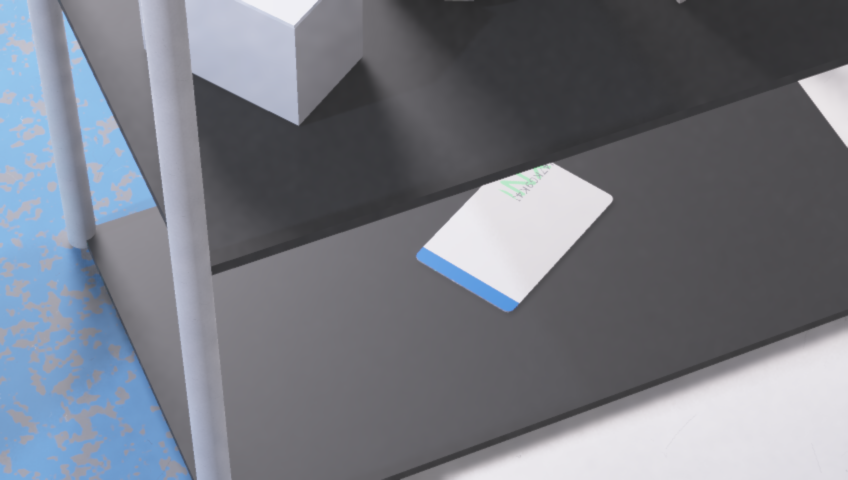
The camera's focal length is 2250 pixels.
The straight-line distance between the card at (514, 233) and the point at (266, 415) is 151 mm.
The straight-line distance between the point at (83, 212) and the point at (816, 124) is 354 mm.
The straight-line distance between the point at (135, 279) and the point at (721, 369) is 268 mm.
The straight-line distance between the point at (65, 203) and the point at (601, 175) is 252 mm.
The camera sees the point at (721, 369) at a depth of 1003 mm.
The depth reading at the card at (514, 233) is 1043 mm.
